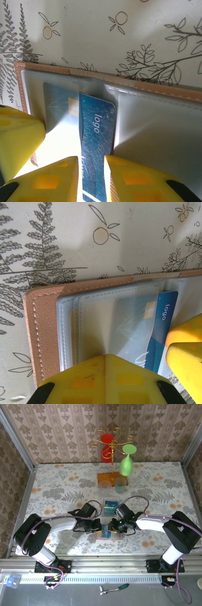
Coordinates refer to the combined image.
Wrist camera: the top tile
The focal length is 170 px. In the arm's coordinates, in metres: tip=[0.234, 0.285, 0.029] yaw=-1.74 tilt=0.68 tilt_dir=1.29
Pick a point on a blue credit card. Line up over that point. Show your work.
Blue credit card: pixel (99, 126)
Spot straight below the gripper: (98, 157)
Error right in the picture ~ 0.001 m
Error up in the picture ~ 0.020 m
Picture right, in the arm's axes = (cos(yaw), sin(yaw)) = (cos(-1.74), sin(-1.74)) = (-0.168, -0.986)
Picture up, in the arm's axes = (-sin(yaw), cos(yaw)) = (0.986, -0.168)
Move = error right * picture right + error up * picture up = 0.001 * (-0.168, -0.986) + 0.020 * (0.986, -0.168) = (0.020, -0.004) m
New position = tip + move = (0.234, 0.285) + (0.020, -0.004) = (0.254, 0.281) m
Distance to move = sqrt(0.020**2 + (-0.004)**2) = 0.02040 m
Lined up already (within 0.02 m)? 0.02040 >= 0.02, so no
